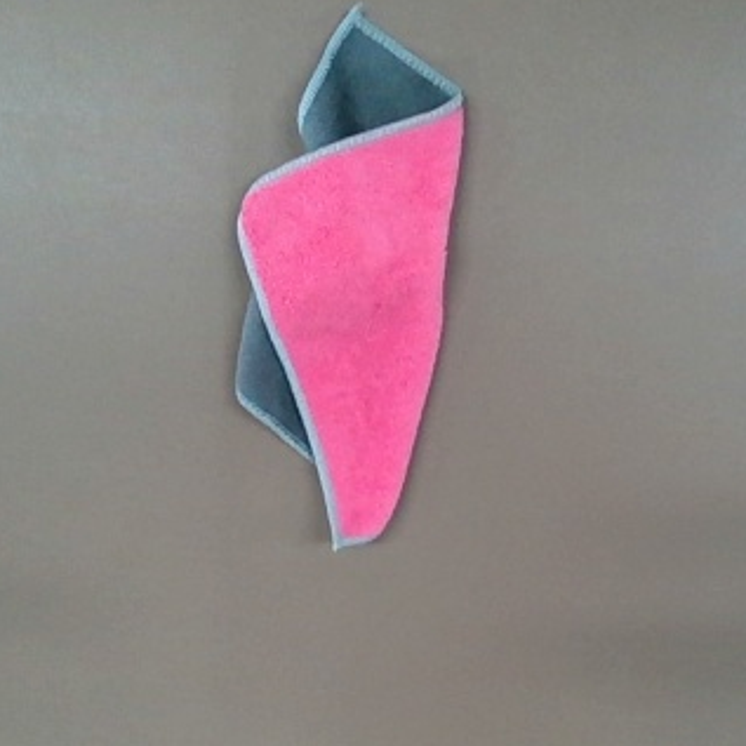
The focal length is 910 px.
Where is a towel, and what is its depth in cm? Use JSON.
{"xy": [342, 231], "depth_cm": 53.1}
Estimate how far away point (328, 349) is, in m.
0.560
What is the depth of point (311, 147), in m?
0.532
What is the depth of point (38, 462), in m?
0.587
